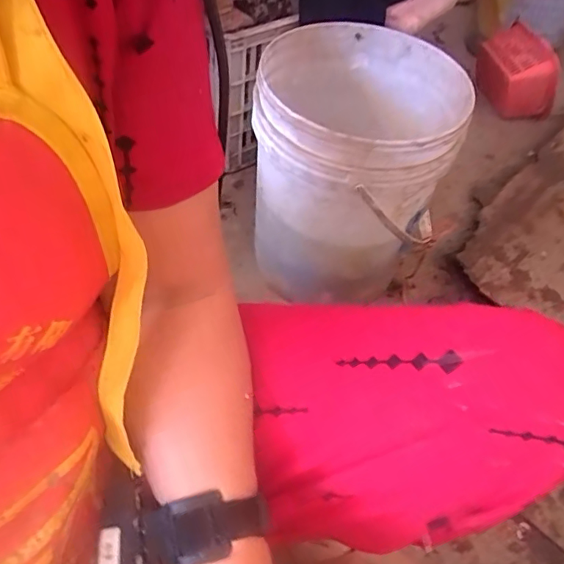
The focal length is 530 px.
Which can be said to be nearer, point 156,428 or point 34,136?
point 34,136

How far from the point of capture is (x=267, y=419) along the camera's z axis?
34.1 centimetres

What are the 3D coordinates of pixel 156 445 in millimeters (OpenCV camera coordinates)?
(-74, 96, 310)

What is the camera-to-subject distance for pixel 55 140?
194 millimetres

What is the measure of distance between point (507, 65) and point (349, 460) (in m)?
1.60

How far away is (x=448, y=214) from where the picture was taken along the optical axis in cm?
120.0

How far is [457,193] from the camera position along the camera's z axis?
4.122 ft

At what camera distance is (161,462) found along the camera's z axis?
0.31m

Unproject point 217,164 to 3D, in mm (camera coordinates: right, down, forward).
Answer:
(-36, -66, 297)

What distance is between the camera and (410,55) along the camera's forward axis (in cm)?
85.4

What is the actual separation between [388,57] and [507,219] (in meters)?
0.51

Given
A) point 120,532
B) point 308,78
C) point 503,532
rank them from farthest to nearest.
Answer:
point 308,78
point 503,532
point 120,532

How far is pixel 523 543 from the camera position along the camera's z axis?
713mm

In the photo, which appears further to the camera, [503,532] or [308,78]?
[308,78]

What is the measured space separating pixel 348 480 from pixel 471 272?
2.649 ft

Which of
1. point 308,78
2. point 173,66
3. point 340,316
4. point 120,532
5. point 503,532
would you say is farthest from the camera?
point 308,78

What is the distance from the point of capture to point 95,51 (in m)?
0.20

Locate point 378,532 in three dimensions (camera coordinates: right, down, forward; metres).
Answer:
(0.063, 0.164, 0.345)

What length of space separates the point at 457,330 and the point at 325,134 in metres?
0.41

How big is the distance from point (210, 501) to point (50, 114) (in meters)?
0.21

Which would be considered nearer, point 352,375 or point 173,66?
point 173,66

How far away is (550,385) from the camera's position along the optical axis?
0.30m

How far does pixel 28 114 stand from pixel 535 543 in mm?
800
